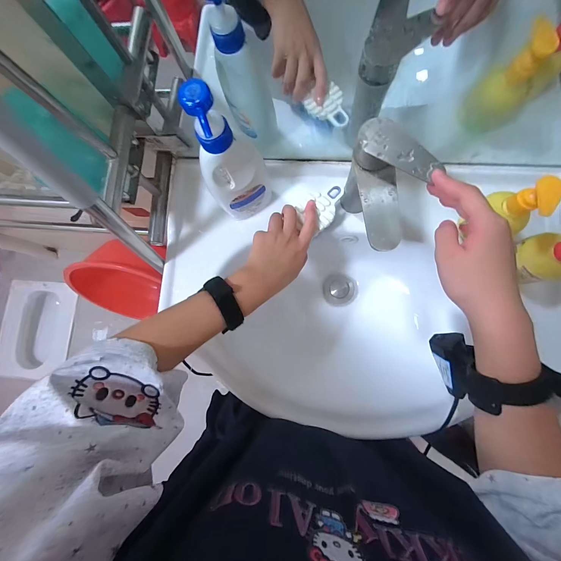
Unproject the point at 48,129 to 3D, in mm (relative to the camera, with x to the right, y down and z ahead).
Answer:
(-249, -162, 284)

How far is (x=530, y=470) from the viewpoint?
0.233 metres

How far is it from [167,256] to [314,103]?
338mm

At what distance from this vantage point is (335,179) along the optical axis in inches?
17.05

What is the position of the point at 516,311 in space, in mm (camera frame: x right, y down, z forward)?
(206, 27, 231)

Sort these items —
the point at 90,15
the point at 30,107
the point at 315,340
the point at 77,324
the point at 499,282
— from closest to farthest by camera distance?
the point at 499,282 < the point at 30,107 < the point at 90,15 < the point at 315,340 < the point at 77,324

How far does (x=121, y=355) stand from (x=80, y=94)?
335 mm

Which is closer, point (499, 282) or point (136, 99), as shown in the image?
point (499, 282)

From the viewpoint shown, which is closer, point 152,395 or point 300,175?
point 152,395

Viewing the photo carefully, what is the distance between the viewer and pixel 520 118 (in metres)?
0.407

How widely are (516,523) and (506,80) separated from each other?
1.644ft

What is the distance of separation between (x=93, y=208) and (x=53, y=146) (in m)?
0.087

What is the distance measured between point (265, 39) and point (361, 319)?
519mm

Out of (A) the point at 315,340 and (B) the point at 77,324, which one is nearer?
(A) the point at 315,340

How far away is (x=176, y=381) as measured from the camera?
263 millimetres

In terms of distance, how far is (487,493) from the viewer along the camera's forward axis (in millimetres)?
261

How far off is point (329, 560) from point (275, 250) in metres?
0.280

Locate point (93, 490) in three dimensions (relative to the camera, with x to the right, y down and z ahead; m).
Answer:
(-0.103, 0.116, 0.146)

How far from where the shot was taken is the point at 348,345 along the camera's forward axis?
1.689ft

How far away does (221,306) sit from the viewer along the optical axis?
0.961ft

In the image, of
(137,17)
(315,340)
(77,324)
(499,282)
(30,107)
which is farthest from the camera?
(77,324)

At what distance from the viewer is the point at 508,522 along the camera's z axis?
0.790 feet

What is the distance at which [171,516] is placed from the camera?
0.576 ft
